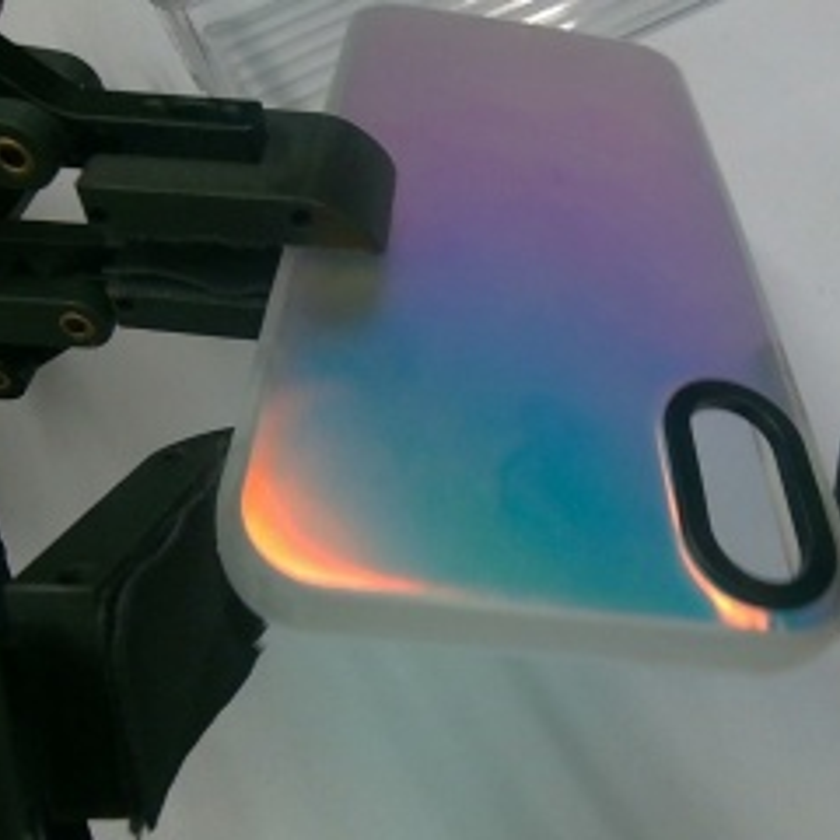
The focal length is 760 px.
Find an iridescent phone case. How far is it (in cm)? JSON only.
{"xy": [467, 488], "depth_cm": 7.4}
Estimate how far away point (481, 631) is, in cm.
7.9
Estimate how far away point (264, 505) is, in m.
0.071
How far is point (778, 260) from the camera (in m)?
0.219
